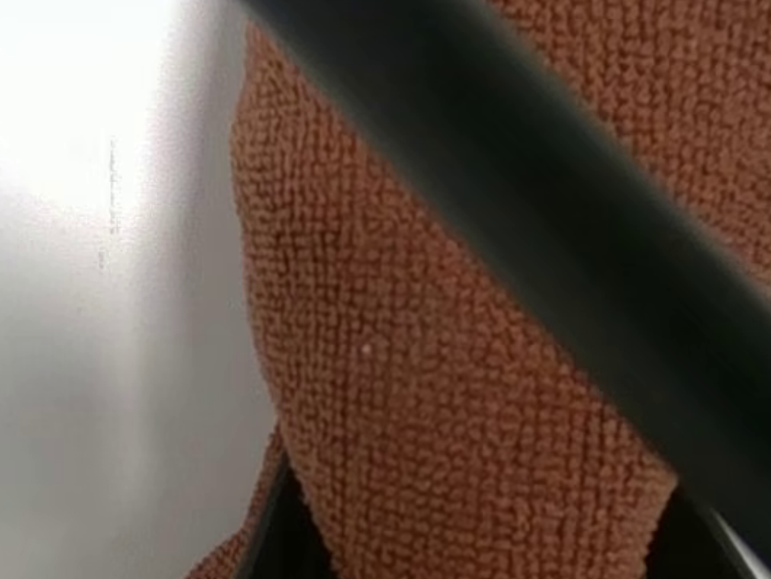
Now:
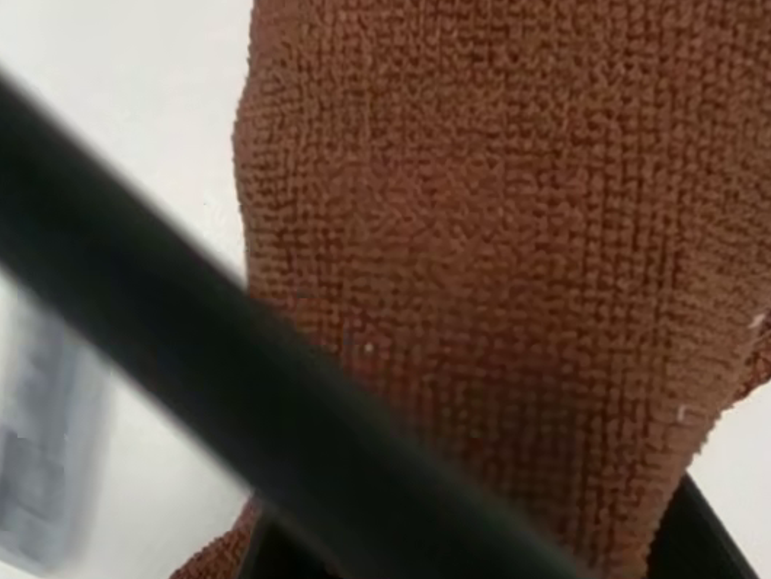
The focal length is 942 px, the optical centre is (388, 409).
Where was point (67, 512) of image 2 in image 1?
out of view
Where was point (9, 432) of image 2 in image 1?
out of view
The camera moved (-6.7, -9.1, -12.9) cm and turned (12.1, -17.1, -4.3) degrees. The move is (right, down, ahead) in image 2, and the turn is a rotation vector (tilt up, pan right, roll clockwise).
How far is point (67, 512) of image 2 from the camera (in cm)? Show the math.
Same point in image 1: out of view, so can't triangulate
Estimated depth: about 31.0 cm
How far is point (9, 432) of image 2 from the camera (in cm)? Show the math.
Same point in image 1: out of view, so can't triangulate
Estimated depth: about 30.9 cm
